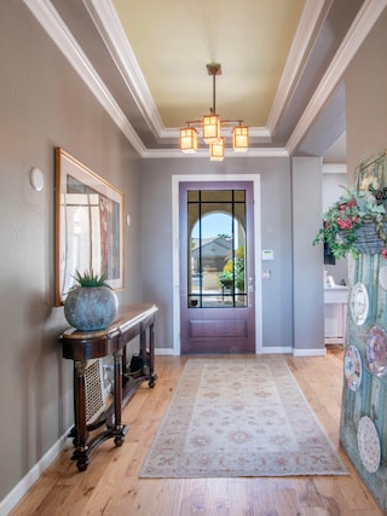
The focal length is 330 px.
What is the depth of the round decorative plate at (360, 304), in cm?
193.8
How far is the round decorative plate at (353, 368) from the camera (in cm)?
200.2
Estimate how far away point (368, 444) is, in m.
1.792
